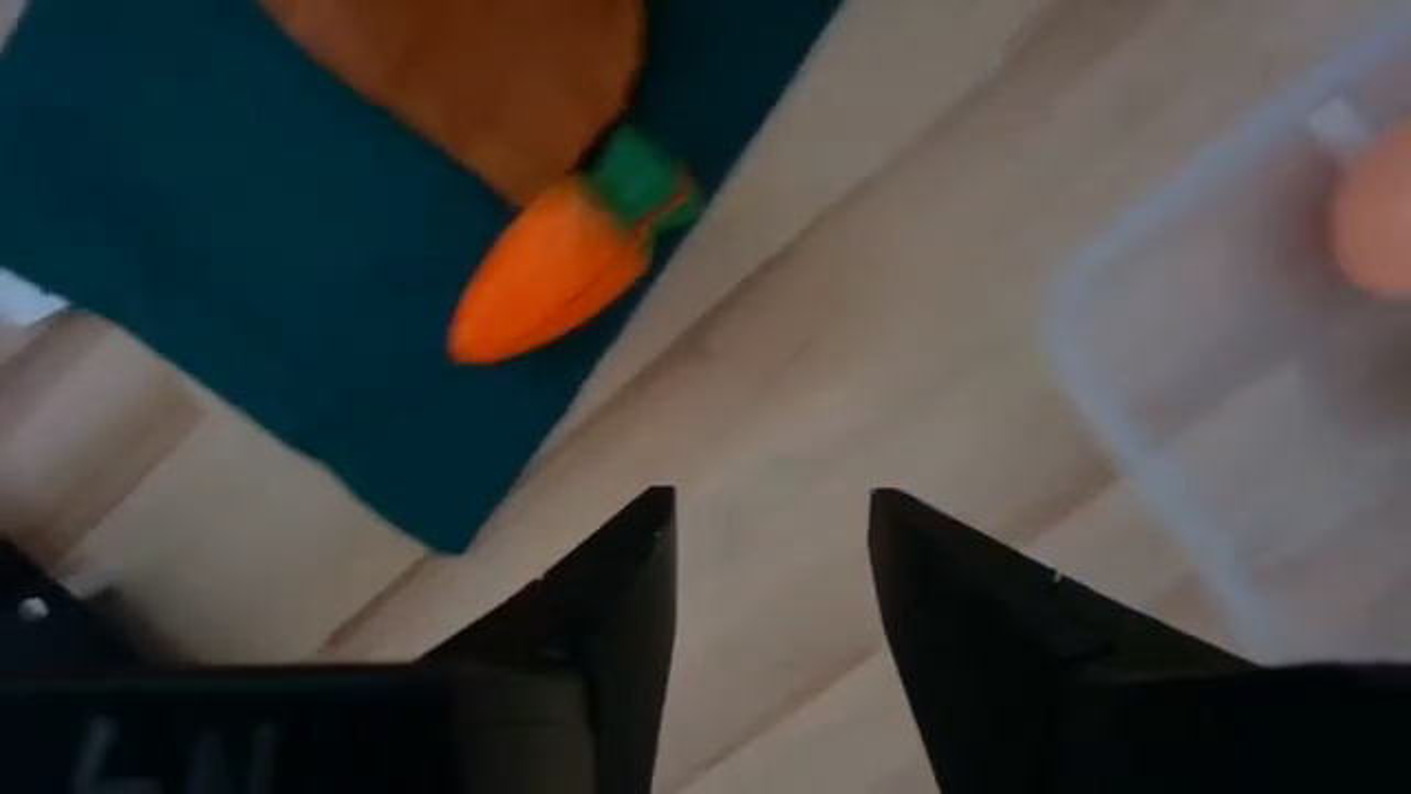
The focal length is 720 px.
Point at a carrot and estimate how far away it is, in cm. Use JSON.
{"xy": [552, 270], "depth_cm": 21.7}
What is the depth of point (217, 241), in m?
0.252
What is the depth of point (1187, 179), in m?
0.231
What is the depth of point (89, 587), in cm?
28.7
